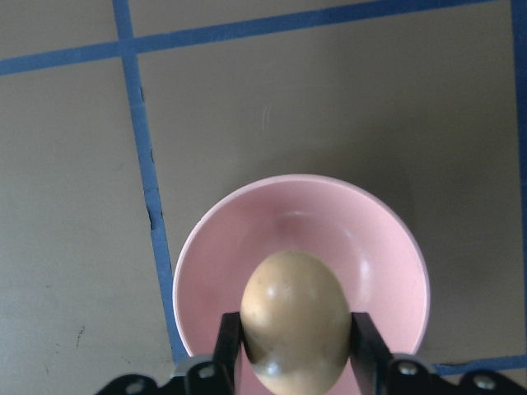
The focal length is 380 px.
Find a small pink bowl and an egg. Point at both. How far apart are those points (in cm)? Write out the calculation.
Small pink bowl: at (321, 216), depth ≈ 23.1 cm
Egg: at (295, 317), depth ≈ 13.5 cm
Offset in the image plane ≈ 3.9 cm
Depth offset = 23.1 - 13.5 = 9.6 cm
Distance = √(offset in the image plane² + depth offset²) = √(3.9² + 9.6²) = 10.4 cm
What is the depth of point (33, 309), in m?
0.27
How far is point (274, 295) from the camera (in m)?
0.14
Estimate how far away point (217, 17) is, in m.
0.23
